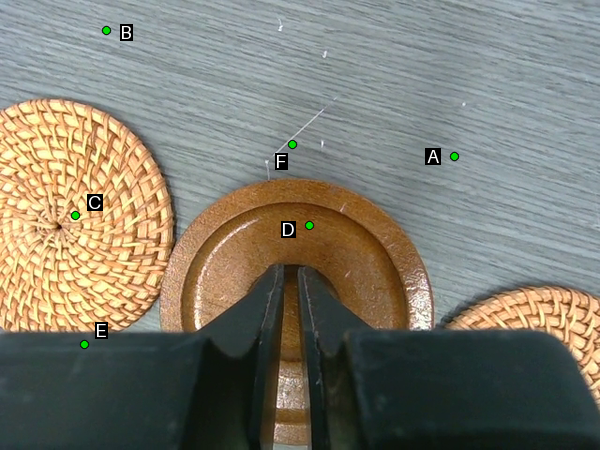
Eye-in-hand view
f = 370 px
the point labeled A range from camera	15 centimeters
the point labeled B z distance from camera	15 centimeters
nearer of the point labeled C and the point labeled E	the point labeled E
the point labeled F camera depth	15 centimeters
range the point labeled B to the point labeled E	16 centimeters
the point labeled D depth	15 centimeters
